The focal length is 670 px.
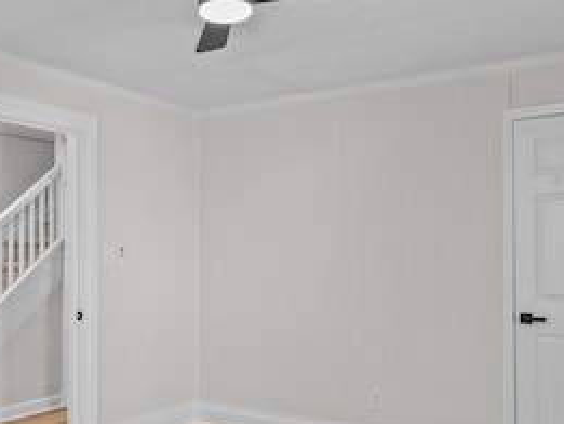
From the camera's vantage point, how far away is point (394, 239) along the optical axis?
4.55 m

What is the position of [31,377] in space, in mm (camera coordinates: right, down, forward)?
(-2238, 1470, 5642)

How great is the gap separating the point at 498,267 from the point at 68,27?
280cm

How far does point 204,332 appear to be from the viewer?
5.24 m

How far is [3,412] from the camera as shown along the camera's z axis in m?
5.29

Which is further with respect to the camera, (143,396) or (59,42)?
(143,396)

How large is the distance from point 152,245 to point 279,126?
1.27 meters

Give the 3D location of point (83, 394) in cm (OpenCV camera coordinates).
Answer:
(-132, 121, 421)

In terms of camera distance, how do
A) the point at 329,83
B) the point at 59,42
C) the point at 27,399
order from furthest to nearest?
the point at 27,399
the point at 329,83
the point at 59,42

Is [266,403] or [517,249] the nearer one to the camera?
[517,249]

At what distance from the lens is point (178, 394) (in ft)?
16.5

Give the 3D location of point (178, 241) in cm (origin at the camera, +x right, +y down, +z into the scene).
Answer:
(-81, 24, 514)

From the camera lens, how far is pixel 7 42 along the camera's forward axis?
364 centimetres

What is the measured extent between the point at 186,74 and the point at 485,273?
7.29 feet

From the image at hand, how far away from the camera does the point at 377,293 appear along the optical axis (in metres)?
4.58

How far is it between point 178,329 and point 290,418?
1.09 metres

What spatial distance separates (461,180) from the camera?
4.37 m

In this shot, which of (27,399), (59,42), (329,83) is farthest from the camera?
(27,399)

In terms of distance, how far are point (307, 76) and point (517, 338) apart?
2.07m

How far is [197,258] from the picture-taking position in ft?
17.5

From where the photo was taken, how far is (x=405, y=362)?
4431 millimetres

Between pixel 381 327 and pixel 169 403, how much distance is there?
1.70 m
